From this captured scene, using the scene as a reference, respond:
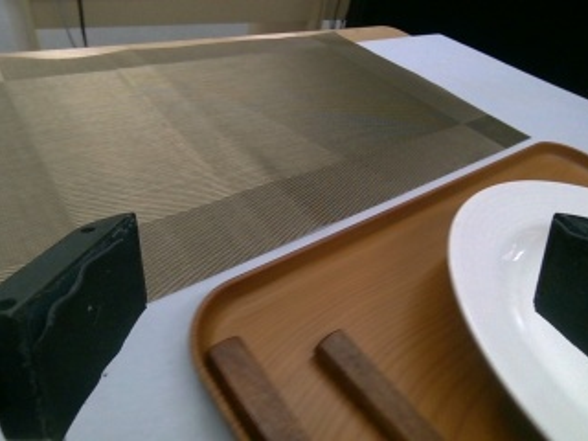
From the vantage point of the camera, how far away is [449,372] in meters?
0.180

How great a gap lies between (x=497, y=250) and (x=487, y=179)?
12.6cm

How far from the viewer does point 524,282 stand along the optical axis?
0.704 ft

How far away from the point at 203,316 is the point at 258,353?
29mm

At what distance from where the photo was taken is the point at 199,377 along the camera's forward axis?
16.4cm

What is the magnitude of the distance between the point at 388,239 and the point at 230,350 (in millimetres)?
122

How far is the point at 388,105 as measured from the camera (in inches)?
15.64

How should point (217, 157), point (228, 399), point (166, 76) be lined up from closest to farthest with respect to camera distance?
point (228, 399) < point (217, 157) < point (166, 76)

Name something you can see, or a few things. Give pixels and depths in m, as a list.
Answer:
- plate (497, 304): 0.178 m
- tray (386, 276): 0.218 m

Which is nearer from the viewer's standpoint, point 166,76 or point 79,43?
point 166,76

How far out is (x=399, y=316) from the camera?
0.199 meters

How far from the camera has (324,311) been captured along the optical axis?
19.5 centimetres

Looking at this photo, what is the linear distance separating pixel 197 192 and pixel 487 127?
30.0 centimetres

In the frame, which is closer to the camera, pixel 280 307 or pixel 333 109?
pixel 280 307

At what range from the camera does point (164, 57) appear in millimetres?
401

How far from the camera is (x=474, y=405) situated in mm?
170

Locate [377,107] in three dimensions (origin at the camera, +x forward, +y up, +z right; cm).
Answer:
(39.1, 11.1, 8.2)

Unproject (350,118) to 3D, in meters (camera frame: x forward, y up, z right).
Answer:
(0.363, 0.093, 0.051)
